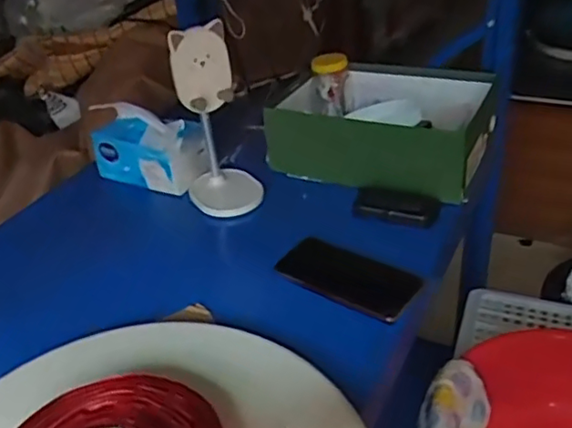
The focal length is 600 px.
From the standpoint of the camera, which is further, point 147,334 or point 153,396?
point 147,334

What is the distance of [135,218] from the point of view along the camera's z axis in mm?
923

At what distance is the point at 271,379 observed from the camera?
56.5 cm

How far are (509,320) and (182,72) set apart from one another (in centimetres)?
63.0

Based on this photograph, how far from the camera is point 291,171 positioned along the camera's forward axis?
0.922 m

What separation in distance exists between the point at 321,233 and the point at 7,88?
95.3cm

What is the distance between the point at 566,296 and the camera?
1225mm

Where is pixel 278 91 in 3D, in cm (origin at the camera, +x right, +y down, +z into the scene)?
(-2.0, -31.9, 156.6)

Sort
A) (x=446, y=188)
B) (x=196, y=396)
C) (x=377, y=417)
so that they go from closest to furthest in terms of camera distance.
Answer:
(x=196, y=396) → (x=377, y=417) → (x=446, y=188)

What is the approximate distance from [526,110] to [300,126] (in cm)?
80.4

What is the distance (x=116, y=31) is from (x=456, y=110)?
81.4 cm

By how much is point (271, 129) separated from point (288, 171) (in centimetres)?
6.9

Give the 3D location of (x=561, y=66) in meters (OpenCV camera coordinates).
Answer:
(0.736, -0.393, 1.633)

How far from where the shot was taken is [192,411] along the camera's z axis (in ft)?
1.612

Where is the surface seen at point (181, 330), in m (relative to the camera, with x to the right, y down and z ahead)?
(-0.107, 0.119, 0.615)

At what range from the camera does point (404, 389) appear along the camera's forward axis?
1084 mm

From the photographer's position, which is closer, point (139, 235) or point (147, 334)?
point (147, 334)

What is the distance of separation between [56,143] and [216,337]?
2.640 ft

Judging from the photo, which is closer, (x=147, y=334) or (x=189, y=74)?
(x=147, y=334)

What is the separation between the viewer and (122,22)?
1344mm

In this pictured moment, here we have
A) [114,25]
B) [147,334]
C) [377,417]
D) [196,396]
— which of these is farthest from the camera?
[114,25]

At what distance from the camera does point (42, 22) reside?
146.8cm

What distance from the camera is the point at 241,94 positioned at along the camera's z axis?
4.470 feet
